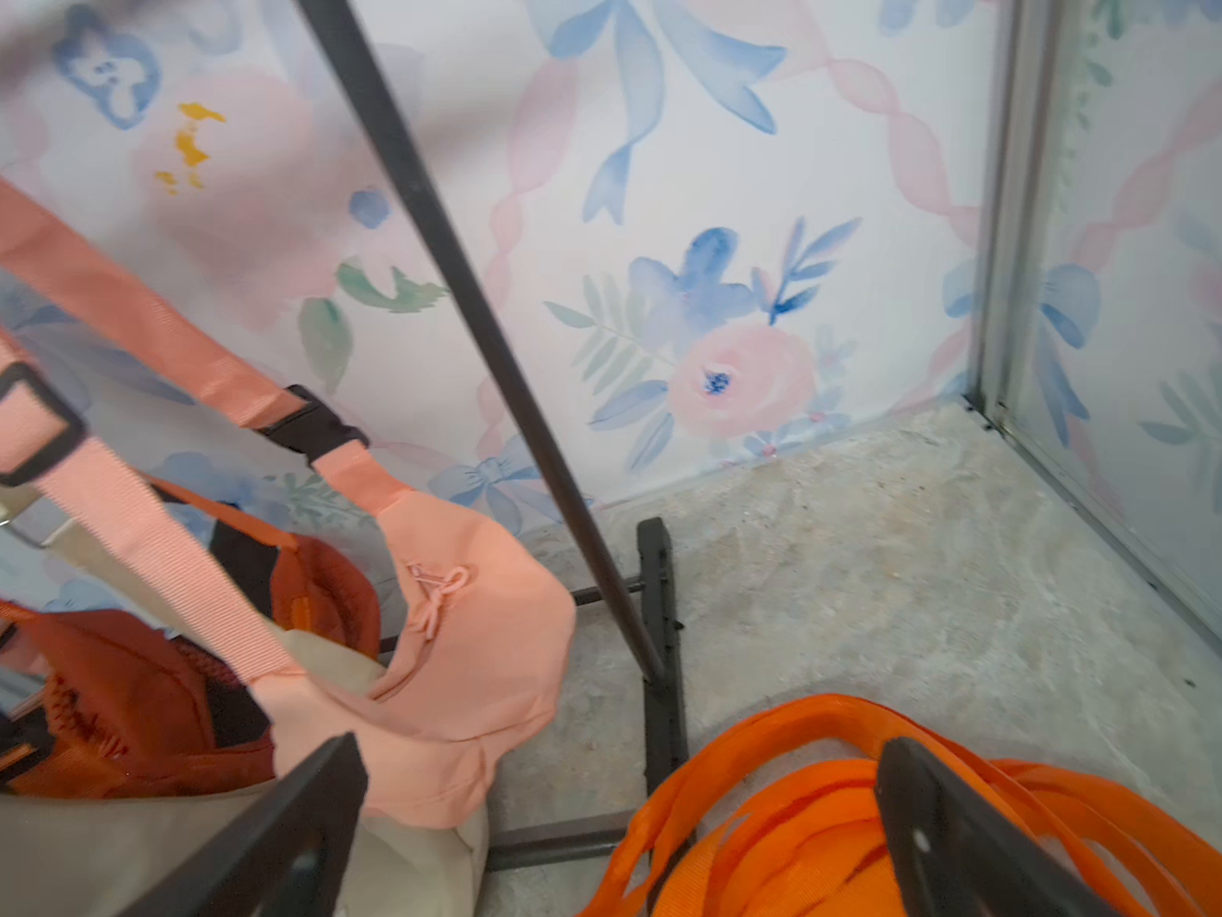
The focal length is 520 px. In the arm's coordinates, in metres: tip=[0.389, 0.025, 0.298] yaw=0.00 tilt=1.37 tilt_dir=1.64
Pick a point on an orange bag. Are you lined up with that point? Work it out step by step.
Orange bag: at (789, 869)
Going straight down, the gripper lands: below the image
Error right in the image: about 0.004 m
Error up in the image: about 0.051 m
Image right, in the arm's axes = (cos(yaw), sin(yaw)) = (cos(0.00), sin(0.00)) = (1.000, 0.000)
Image up, in the arm's axes = (-sin(yaw), cos(yaw)) = (0.000, 1.000)
Move = error right * image right + error up * image up = 0.004 * (1.000, 0.000) + 0.051 * (0.000, 1.000) = (0.004, 0.051) m
Target = tip + move = (0.389, 0.025) + (0.004, 0.051) = (0.393, 0.076) m
Distance to move = sqrt(0.004^2 + 0.051^2) = 0.051 m
Lined up (within 0.02 m)? 0.051 >= 0.02, so no
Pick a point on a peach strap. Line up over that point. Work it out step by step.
Peach strap: at (129, 309)
Going straight down, the gripper lands: below the image
Error right in the image: about -0.222 m
Error up in the image: about 0.190 m
Image right, in the arm's axes = (cos(yaw), sin(yaw)) = (cos(0.00), sin(0.00)) = (1.000, 0.000)
Image up, in the arm's axes = (-sin(yaw), cos(yaw)) = (0.000, 1.000)
Move = error right * image right + error up * image up = -0.222 * (1.000, 0.000) + 0.190 * (0.000, 1.000) = (-0.222, 0.190) m
Target = tip + move = (0.389, 0.025) + (-0.222, 0.190) = (0.167, 0.215) m
Distance to move = sqrt((-0.222)^2 + 0.190^2) = 0.292 m
Lined up before moving (within 0.02 m)? 0.292 >= 0.02, so no
